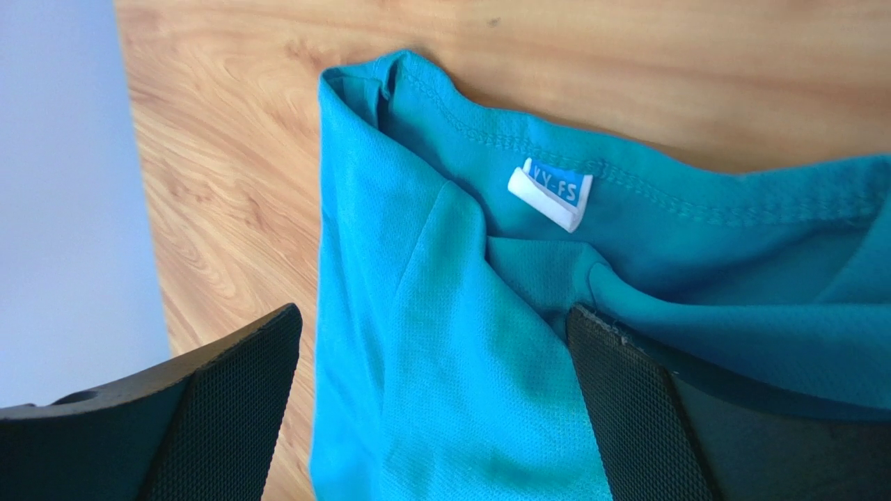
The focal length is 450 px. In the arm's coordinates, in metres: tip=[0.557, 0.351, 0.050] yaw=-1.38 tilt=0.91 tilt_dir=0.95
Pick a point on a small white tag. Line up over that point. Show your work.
Small white tag: at (552, 188)
Spot straight below the gripper: (452, 294)
Offset right in the image ≈ 0.027 m
Offset up in the image ≈ 0.038 m
Image right, in the arm's axes = (cos(yaw), sin(yaw)) = (cos(-1.38), sin(-1.38)) = (0.190, -0.982)
Image up, in the arm's axes = (-sin(yaw), cos(yaw)) = (0.982, 0.190)
Move = offset right × image right + offset up × image up = 0.027 × (0.190, -0.982) + 0.038 × (0.982, 0.190) = (0.042, -0.019) m
Target = tip + move = (0.557, 0.351) + (0.042, -0.019) = (0.599, 0.332) m
Distance to move = √(0.042² + (-0.019)²) = 0.046 m
Lined up before moving (within 0.02 m)? 0.046 ≥ 0.02, so no
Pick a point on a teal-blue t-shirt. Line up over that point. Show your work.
Teal-blue t-shirt: at (734, 263)
Spot straight below the gripper: (452, 294)
Offset right in the image ≈ 0.078 m
Offset up in the image ≈ 0.024 m
Image right, in the arm's axes = (cos(yaw), sin(yaw)) = (cos(-1.38), sin(-1.38)) = (0.190, -0.982)
Image up, in the arm's axes = (-sin(yaw), cos(yaw)) = (0.982, 0.190)
Move = offset right × image right + offset up × image up = 0.078 × (0.190, -0.982) + 0.024 × (0.982, 0.190) = (0.038, -0.072) m
Target = tip + move = (0.557, 0.351) + (0.038, -0.072) = (0.595, 0.279) m
Distance to move = √(0.038² + (-0.072)²) = 0.081 m
Lined up before moving (within 0.02 m)? 0.081 ≥ 0.02, so no
